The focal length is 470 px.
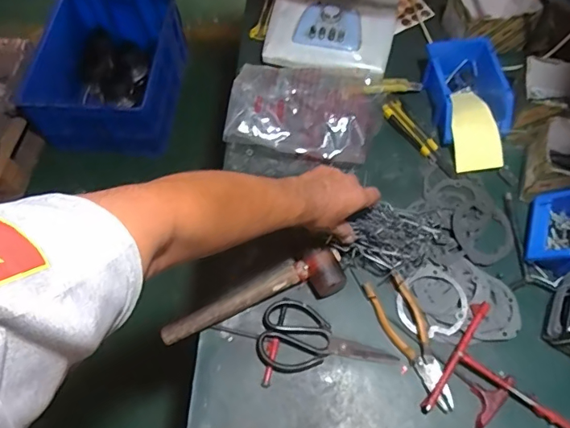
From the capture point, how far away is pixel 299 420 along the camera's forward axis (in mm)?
640

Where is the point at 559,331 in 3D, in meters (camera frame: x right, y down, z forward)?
(0.381, 0.163, 0.651)

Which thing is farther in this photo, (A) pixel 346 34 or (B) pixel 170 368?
(B) pixel 170 368

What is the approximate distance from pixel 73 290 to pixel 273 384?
47.4 cm

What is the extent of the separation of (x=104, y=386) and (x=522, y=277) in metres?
1.086

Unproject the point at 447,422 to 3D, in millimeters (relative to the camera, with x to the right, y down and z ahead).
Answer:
(219, 282, 633)

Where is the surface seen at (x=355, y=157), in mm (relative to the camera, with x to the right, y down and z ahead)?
(115, -93, 767)

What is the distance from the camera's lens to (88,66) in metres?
1.719

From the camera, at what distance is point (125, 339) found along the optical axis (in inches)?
51.34

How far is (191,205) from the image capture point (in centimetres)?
36.6

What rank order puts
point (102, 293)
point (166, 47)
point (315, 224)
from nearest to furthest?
point (102, 293), point (315, 224), point (166, 47)

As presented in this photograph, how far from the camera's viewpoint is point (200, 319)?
672 millimetres

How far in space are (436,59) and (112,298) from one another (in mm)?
766

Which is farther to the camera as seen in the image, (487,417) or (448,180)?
(448,180)

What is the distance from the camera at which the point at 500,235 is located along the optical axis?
75.3 centimetres

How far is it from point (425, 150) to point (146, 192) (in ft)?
1.947

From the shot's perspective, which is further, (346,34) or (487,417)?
(346,34)

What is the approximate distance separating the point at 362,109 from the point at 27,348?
70.9 cm

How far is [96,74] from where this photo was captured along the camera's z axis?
68.22 inches

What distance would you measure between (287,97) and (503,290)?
0.454 meters

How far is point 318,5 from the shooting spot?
0.909 m

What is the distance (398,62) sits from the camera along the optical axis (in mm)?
921

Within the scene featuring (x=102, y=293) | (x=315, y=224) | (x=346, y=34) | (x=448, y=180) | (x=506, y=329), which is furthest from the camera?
(x=346, y=34)
